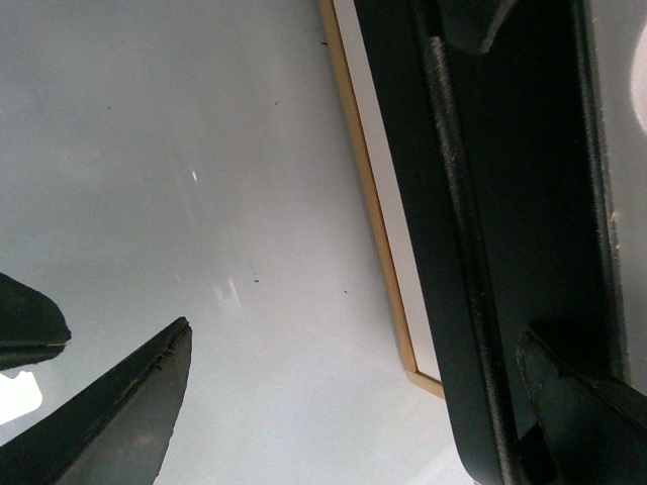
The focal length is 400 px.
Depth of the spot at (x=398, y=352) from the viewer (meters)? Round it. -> 0.28 meters from the camera.
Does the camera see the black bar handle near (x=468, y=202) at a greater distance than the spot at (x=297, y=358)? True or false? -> False.
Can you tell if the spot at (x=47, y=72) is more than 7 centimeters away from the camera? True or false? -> True.
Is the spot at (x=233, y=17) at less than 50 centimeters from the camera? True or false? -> True.
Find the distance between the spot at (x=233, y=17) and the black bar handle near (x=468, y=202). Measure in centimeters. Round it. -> approx 18 centimeters
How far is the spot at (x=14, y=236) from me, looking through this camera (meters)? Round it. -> It's roughly 0.16 meters from the lens.
